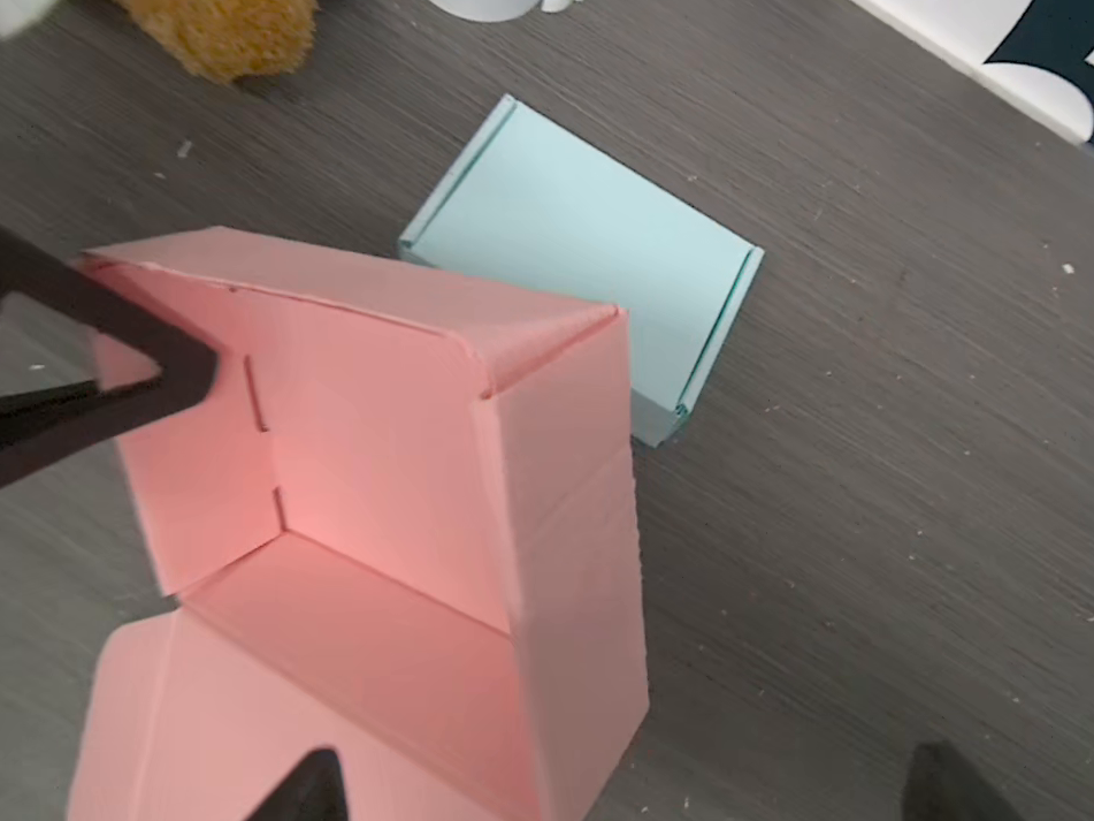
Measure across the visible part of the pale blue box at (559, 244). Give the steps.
Real size ≈ 15.5 cm
Endpoints: (451, 166), (716, 358)
Size in the image = √((716 − 451)² + (358 − 166)²) = 327 px
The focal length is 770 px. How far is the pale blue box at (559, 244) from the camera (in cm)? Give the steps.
Distance = focal length × real size / size in the image = 770 × 15.5 / 327 = 36.5 cm
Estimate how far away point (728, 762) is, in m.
0.340
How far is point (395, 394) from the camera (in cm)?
21.3
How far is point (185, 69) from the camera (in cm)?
41.1
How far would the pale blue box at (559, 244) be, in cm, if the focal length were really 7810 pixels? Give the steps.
Distance = focal length × real size / size in the image = 7810 × 15.5 / 327 = 370.2 cm
